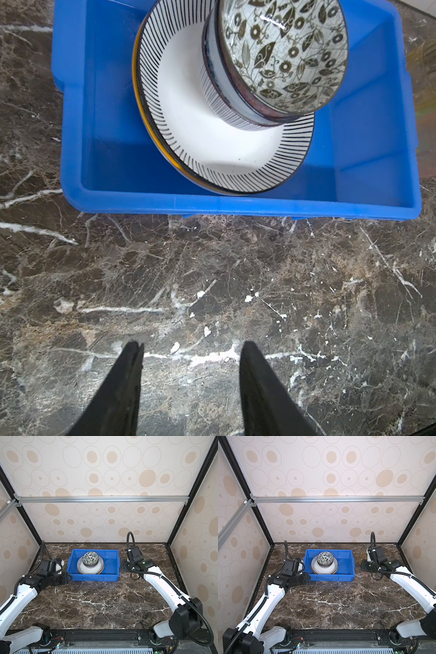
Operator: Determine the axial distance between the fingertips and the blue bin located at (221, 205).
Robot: 0.109 m.
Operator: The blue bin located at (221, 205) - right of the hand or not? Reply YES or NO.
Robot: YES.
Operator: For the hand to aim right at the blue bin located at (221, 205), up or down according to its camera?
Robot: Up.
